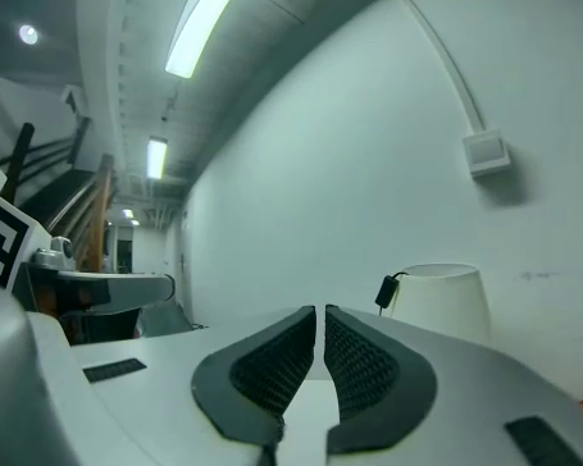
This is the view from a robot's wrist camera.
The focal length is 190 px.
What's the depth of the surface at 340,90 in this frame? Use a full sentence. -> The surface at 340,90 lies at roughly 61.0 cm from the camera.
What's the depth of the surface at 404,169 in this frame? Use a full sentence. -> The surface at 404,169 lies at roughly 43.4 cm from the camera.
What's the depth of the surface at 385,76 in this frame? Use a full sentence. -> The surface at 385,76 lies at roughly 45.5 cm from the camera.
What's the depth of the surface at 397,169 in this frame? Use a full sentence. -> The surface at 397,169 lies at roughly 44.9 cm from the camera.
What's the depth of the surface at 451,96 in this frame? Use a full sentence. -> The surface at 451,96 lies at roughly 30.9 cm from the camera.
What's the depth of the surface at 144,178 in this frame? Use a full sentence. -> The surface at 144,178 lies at roughly 286.9 cm from the camera.
